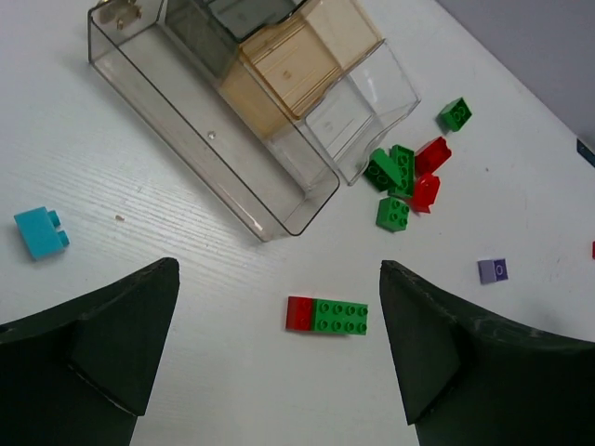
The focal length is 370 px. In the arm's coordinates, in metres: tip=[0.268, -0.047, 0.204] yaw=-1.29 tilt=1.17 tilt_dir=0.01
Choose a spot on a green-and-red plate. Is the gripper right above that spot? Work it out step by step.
Green-and-red plate: pixel (327, 315)
Spot straight below the gripper: (166, 285)
Offset right in the picture ≈ 0.147 m
Offset up in the picture ≈ -0.026 m
Picture right, in the arm's axes = (cos(yaw), sin(yaw)) = (cos(-1.29), sin(-1.29)) = (0.277, -0.961)
Picture up, in the arm's axes = (-sin(yaw), cos(yaw)) = (0.961, 0.277)
Move = offset right · picture right + offset up · picture up = 0.147 · (0.277, -0.961) + (-0.026) · (0.961, 0.277) = (0.016, -0.148) m
New position = tip + move = (0.268, -0.047) + (0.016, -0.148) = (0.284, -0.195) m
Distance to move = √(0.016² + (-0.148)²) = 0.149 m
Lined up (within 0.02 m)? 0.149 ≥ 0.02, so no
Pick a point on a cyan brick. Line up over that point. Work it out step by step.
Cyan brick: pixel (41, 232)
Spot straight below the gripper: (166, 285)
Offset right in the picture ≈ -0.093 m
Offset up in the picture ≈ 0.033 m
Picture right, in the arm's axes = (cos(yaw), sin(yaw)) = (cos(-1.29), sin(-1.29)) = (0.277, -0.961)
Picture up, in the arm's axes = (-sin(yaw), cos(yaw)) = (0.961, 0.277)
Move = offset right · picture right + offset up · picture up = -0.093 · (0.277, -0.961) + 0.033 · (0.961, 0.277) = (0.006, 0.099) m
New position = tip + move = (0.268, -0.047) + (0.006, 0.099) = (0.274, 0.052) m
Distance to move = √(0.006² + 0.099²) = 0.099 m
Lined up to begin with (within 0.02 m)? 0.099 ≥ 0.02, so no
